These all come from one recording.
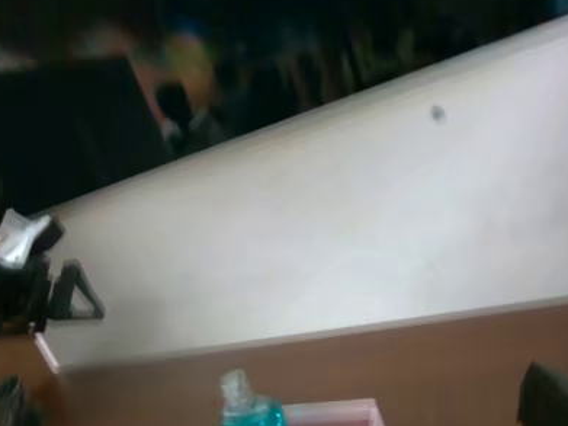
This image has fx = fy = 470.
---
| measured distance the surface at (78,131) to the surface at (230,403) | 77.3 centimetres |
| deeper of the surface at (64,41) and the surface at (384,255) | The surface at (64,41) |
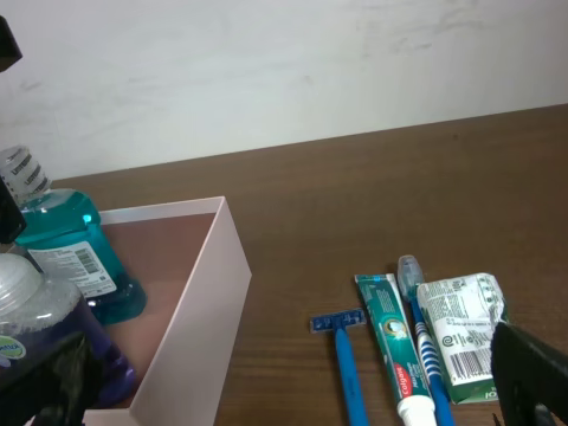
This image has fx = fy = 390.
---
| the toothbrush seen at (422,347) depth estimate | 26.0 centimetres |
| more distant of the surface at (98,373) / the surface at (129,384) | The surface at (129,384) |
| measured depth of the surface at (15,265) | 24.0 centimetres |
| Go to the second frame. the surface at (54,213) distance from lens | 28.9 centimetres |
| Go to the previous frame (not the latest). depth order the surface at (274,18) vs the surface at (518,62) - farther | The surface at (274,18) |
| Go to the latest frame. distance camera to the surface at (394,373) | 24.2 centimetres |
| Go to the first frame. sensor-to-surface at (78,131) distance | 104.6 centimetres |
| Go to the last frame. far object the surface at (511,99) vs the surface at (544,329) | The surface at (511,99) |
